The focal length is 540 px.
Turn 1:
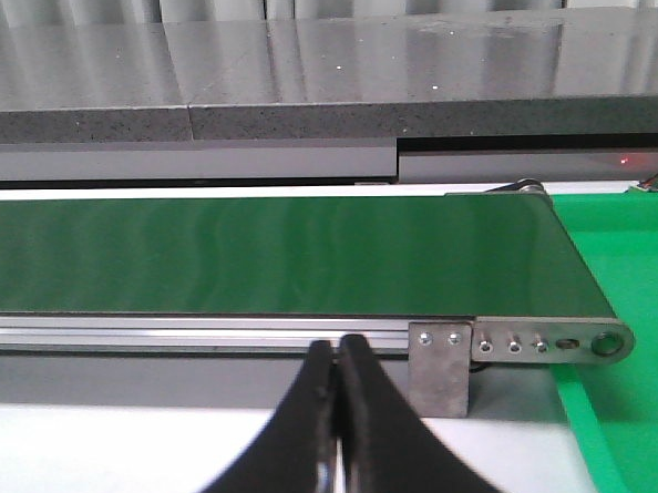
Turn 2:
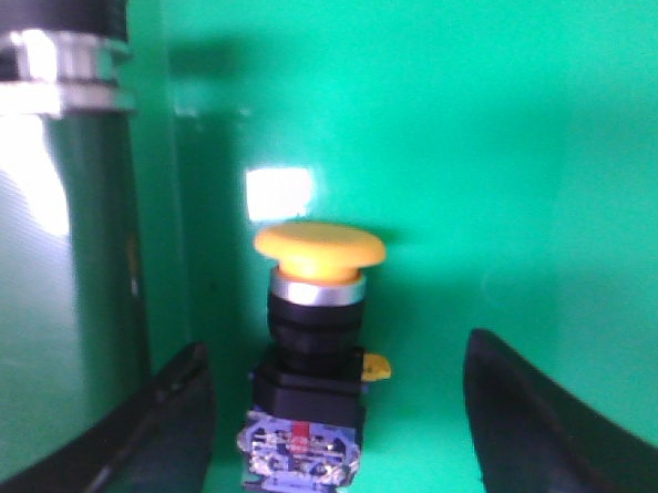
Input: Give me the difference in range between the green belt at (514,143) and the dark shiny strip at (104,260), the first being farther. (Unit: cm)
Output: 5.4cm.
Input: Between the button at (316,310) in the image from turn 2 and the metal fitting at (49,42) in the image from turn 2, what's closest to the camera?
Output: The metal fitting.
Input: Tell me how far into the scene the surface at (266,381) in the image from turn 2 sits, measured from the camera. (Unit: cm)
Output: 15.8cm.
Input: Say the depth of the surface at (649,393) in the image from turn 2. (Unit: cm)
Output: 18.2cm.
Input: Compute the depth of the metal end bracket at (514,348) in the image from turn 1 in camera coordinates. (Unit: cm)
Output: 28.8cm.
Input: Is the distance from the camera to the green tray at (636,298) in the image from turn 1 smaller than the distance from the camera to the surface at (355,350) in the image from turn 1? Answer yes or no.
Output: No.
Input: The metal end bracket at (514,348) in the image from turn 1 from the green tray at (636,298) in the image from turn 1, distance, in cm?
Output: 17.5cm.
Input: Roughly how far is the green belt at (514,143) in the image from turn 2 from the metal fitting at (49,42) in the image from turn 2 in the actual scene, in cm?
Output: 13.2cm.
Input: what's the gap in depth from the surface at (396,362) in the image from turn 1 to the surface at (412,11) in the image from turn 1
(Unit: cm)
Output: 80.1cm.
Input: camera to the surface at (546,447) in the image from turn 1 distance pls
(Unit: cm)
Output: 30.3cm.
